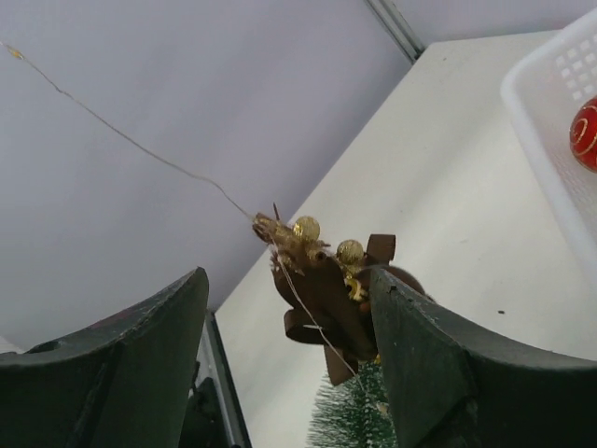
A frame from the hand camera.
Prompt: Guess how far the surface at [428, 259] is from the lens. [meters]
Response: It's about 0.446 meters away.

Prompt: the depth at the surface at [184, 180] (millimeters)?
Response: 713 millimeters, roughly.

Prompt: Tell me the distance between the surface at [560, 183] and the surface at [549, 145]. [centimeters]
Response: About 6.8 centimeters.

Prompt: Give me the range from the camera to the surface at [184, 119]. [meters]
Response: It's 0.673 meters away.

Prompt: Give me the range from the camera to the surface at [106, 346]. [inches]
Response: The depth is 2.9 inches.

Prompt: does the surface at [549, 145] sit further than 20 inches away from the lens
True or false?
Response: False.

